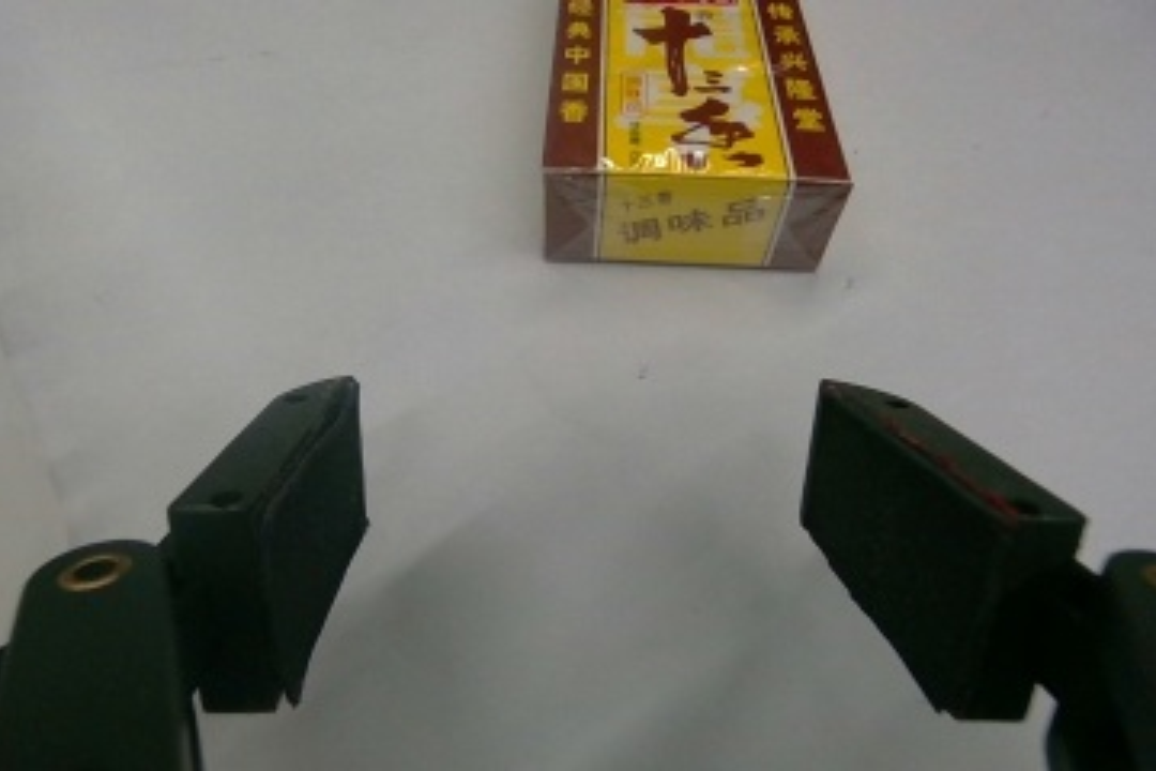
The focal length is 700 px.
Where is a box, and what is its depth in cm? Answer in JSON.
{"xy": [695, 152], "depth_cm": 13.3}
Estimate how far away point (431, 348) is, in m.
0.138
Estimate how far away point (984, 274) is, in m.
0.145
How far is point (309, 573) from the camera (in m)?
0.076
